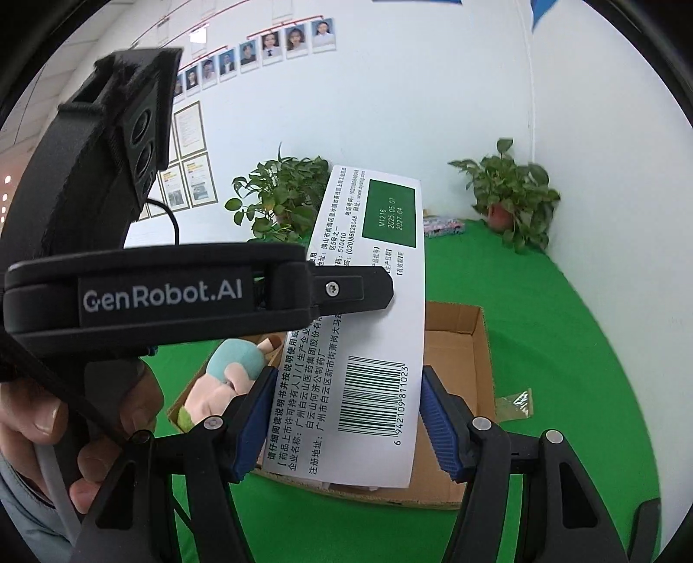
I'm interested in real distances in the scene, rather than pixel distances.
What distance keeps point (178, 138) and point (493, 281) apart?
1845mm

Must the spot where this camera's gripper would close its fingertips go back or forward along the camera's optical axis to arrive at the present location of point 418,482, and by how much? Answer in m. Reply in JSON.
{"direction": "forward", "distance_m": 0.160}

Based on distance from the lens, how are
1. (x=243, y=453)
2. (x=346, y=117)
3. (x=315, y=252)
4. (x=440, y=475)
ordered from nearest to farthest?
(x=243, y=453), (x=315, y=252), (x=440, y=475), (x=346, y=117)

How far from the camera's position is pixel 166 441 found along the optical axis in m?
0.060

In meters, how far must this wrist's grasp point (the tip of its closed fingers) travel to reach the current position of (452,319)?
0.414

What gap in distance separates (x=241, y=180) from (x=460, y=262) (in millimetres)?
941

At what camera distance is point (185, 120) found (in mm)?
1127

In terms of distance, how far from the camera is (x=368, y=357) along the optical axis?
4.08 inches

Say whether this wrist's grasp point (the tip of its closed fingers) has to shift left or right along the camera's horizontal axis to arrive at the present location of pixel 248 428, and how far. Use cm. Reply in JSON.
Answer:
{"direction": "left", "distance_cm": 3.2}

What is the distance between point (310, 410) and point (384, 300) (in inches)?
2.11

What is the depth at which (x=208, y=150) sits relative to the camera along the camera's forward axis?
4.010 ft

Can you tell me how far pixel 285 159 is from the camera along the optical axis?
3.770 ft

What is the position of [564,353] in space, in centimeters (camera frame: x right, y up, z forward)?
(48.9, -12.3, 42.9)

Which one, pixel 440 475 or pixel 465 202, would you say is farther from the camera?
pixel 465 202

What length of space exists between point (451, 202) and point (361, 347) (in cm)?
121.6

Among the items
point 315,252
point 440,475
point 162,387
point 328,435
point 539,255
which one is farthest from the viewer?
point 539,255

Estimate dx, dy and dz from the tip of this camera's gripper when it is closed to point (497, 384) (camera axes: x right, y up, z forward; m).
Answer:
(0.280, -0.122, 0.281)

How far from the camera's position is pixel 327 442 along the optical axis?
0.088m

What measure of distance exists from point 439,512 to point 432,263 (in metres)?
0.684

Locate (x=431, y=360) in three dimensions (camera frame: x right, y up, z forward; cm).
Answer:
(16.2, -11.6, 46.5)

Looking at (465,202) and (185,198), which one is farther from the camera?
(185,198)

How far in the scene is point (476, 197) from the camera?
90.3cm

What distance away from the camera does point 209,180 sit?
4.390 ft

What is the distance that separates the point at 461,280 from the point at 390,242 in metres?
0.653

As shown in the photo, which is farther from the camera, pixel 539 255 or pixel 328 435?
pixel 539 255

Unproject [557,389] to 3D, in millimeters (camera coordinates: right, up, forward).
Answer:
(410, -176, 363)

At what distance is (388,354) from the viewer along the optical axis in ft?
0.344
